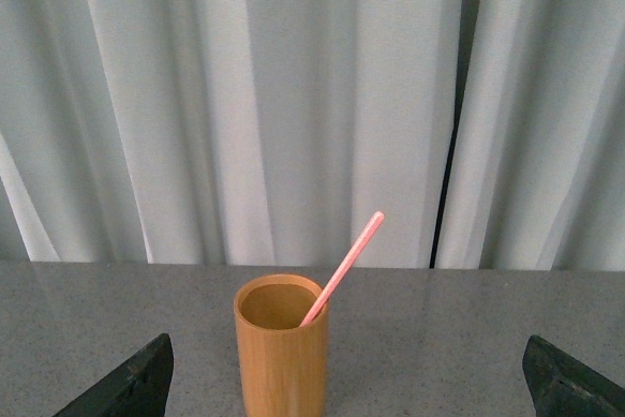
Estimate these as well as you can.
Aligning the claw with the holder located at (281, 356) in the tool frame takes 28 mm to the left and 170 mm down.
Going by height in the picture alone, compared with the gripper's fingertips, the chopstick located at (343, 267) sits higher.
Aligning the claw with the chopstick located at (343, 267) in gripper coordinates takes 21 mm to the right and 109 mm down.
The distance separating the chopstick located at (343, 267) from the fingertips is 236 mm.
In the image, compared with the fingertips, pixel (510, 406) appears lower.
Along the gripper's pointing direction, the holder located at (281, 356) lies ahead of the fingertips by 173 mm.
